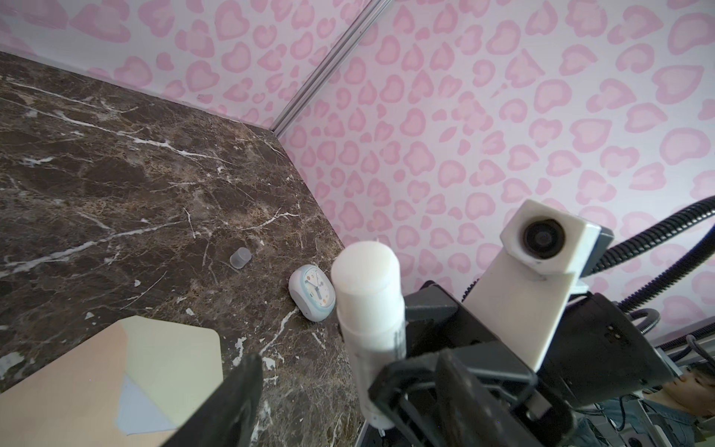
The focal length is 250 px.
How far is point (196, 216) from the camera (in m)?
0.418
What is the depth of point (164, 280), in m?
0.327
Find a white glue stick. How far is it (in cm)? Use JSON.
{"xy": [367, 294], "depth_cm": 7.9}
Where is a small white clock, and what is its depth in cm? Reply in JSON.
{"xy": [312, 292], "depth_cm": 47.0}
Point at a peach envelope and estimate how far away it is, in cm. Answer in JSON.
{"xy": [69, 387], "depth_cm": 21.8}
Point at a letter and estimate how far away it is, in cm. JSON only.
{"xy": [140, 411], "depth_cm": 24.4}
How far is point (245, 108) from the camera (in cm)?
71.2
